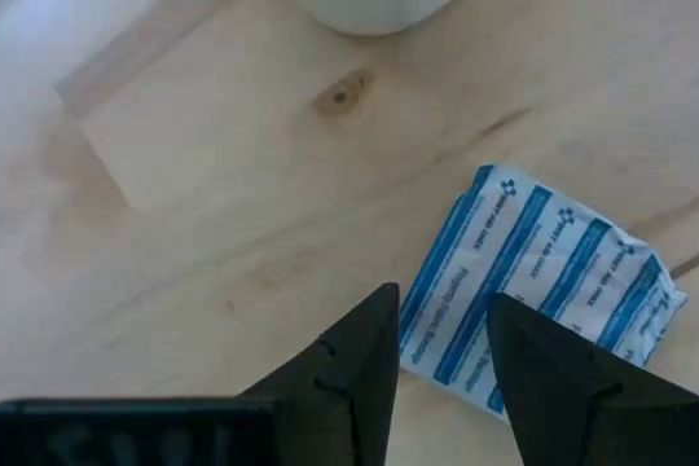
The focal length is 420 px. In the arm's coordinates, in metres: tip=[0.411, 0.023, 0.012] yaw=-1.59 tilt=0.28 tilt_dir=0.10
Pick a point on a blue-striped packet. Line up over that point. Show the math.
Blue-striped packet: at (445, 311)
Going straight down, the gripper lands at: (441, 308)
Gap right in the picture ~ 0.001 m
Gap up in the picture ~ -0.001 m
Picture right, in the arm's axes = (cos(yaw), sin(yaw)) = (cos(-1.59), sin(-1.59)) = (-0.019, -1.000)
Picture up, in the arm's axes = (-sin(yaw), cos(yaw)) = (1.000, -0.019)
Move = gap right * picture right + gap up * picture up = 0.001 * (-0.019, -1.000) + (-0.001) * (1.000, -0.019) = (-0.001, -0.001) m
Goal = tip + move = (0.411, 0.023) + (-0.001, -0.001) = (0.410, 0.022) m
Length of the move = sqrt((-0.001)**2 + (-0.001)**2) = 0.001 m
Lined up already (within 0.02 m)? 0.001 < 0.02, so yes
